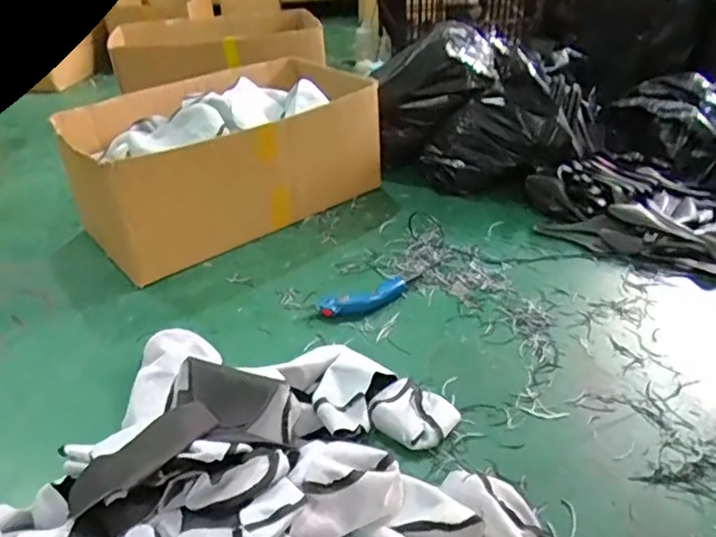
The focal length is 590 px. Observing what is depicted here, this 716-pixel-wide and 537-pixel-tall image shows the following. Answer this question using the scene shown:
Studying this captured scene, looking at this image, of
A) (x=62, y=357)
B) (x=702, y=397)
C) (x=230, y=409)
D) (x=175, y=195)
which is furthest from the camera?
(x=175, y=195)

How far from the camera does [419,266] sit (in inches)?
56.26

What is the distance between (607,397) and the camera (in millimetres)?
1077

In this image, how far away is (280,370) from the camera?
103.0 cm

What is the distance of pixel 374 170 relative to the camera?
168.5 cm

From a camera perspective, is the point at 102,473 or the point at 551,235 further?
the point at 551,235

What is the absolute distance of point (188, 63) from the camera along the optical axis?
198.0cm

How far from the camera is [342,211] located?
1.64 meters

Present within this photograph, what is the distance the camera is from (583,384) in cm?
110.9

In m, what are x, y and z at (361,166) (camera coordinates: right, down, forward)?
(0.008, -0.285, 1.642)

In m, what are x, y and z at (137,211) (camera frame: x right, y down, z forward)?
(-0.487, -0.126, 1.301)

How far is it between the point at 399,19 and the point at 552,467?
190.6 cm

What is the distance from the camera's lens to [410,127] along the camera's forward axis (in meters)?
1.78

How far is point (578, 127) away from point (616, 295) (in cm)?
58.7

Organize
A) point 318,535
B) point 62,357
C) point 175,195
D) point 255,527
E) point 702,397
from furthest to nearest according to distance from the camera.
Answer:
point 175,195 → point 62,357 → point 702,397 → point 318,535 → point 255,527

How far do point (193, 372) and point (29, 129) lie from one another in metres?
1.70

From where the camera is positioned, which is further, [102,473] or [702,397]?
[702,397]

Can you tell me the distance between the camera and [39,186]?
1.84 meters

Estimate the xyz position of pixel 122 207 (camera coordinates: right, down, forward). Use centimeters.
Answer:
(-51.4, -13.4, 128.8)

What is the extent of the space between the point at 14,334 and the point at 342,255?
2.453 ft

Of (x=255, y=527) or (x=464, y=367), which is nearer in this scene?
(x=255, y=527)

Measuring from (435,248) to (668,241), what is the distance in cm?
55.9

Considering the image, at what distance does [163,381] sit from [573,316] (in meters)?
0.85
